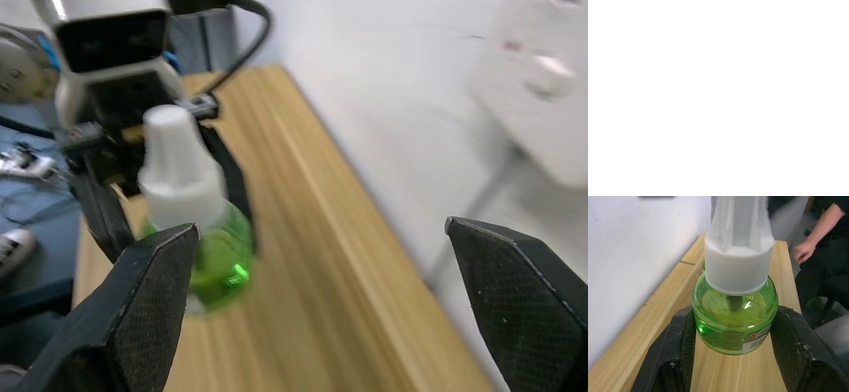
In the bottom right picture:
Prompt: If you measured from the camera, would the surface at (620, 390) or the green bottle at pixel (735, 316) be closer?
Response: green bottle at pixel (735, 316)

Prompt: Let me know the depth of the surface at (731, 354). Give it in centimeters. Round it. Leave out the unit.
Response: 9

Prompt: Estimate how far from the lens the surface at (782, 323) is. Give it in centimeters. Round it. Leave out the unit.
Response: 8

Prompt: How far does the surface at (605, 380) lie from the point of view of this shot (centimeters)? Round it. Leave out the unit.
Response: 20

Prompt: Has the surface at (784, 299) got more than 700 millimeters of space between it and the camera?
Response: No.

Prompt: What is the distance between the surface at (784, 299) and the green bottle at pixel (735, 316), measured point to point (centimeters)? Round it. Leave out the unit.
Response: 29

